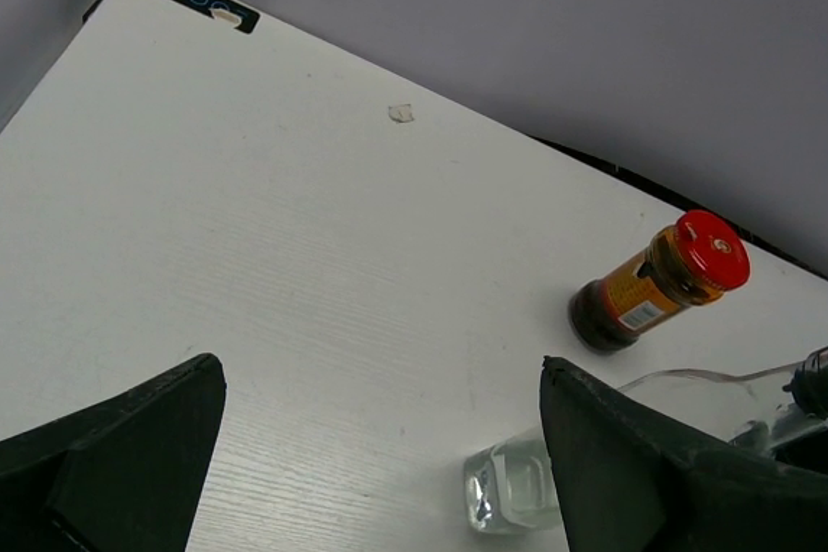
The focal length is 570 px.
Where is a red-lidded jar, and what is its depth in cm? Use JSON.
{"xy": [694, 259], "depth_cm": 39.5}
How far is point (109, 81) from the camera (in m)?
0.433
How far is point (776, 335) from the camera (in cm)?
62.0
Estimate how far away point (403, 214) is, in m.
0.487
